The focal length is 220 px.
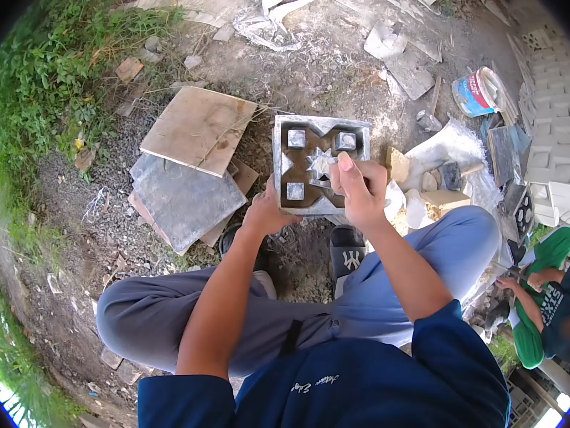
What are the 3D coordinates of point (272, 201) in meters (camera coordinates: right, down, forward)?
(-0.027, -0.026, 0.467)

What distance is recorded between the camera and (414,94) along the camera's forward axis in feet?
1.93

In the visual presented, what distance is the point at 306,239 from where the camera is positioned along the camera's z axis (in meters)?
0.66

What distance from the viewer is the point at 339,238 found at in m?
0.62

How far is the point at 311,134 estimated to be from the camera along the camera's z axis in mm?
533

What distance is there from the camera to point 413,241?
1.338ft

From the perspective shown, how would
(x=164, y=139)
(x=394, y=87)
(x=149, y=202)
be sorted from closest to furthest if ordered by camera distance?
(x=164, y=139), (x=149, y=202), (x=394, y=87)

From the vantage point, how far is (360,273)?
541mm

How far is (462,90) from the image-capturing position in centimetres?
52.9

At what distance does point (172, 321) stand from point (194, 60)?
70.8 cm

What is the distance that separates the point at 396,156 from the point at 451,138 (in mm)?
295

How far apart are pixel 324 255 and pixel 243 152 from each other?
389 millimetres

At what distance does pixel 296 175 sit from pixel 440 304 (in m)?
0.43

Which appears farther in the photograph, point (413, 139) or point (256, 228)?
point (413, 139)

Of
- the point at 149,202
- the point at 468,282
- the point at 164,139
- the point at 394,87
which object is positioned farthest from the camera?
the point at 394,87

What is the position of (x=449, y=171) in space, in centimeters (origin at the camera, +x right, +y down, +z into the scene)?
(57.6, -15.6, 60.5)

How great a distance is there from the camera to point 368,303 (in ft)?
1.37

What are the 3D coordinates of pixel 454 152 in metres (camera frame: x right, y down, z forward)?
(0.650, -0.243, 0.632)

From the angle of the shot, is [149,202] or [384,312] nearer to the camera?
[384,312]

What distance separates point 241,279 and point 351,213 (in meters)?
0.20

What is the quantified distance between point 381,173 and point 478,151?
804 mm

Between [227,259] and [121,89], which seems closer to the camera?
[227,259]

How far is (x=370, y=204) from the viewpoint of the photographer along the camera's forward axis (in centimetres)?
24.7
